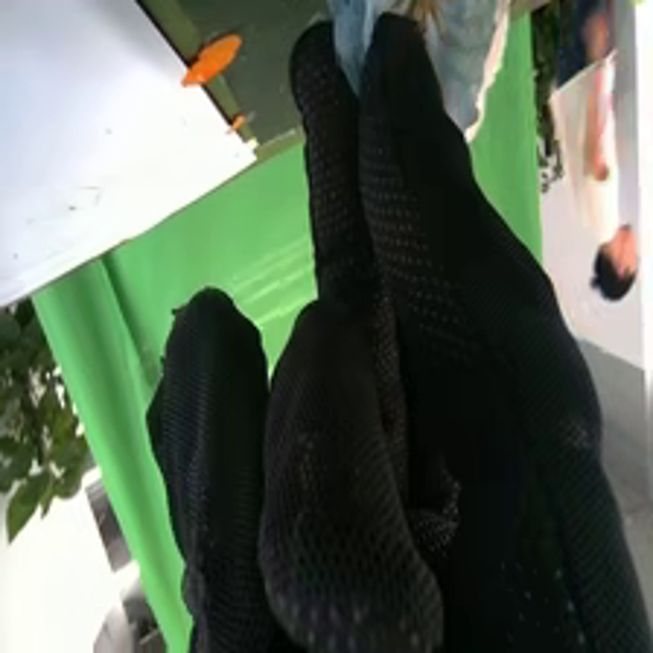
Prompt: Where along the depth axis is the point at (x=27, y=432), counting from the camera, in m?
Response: Approximately 2.390 m.

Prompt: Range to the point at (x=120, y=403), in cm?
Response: I'd say 133.4 cm.

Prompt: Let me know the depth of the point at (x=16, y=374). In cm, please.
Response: Roughly 233.4 cm from the viewpoint.

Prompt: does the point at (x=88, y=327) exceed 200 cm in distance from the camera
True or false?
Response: False

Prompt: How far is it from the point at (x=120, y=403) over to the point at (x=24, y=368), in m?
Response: Best guess: 1.678 m.

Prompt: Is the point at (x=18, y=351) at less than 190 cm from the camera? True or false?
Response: False

